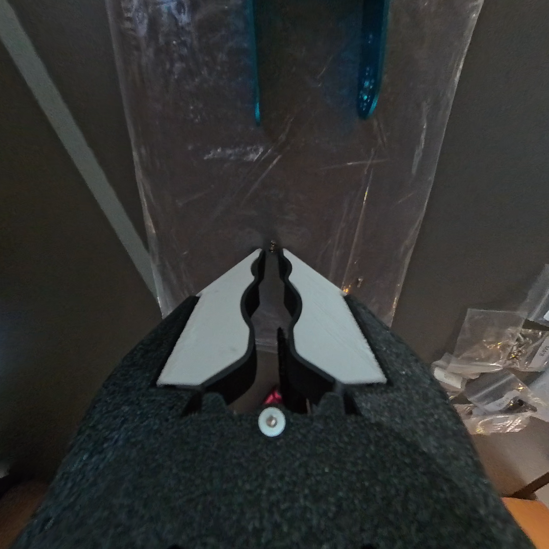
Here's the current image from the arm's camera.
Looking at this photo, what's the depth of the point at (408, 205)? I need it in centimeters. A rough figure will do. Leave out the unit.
14
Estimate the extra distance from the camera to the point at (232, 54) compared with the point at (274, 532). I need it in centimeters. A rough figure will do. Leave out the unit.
8
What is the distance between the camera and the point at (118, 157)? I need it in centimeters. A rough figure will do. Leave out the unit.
13
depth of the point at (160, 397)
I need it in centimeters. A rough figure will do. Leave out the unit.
6
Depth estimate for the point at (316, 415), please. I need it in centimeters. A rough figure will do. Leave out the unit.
6
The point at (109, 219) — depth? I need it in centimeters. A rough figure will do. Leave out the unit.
14
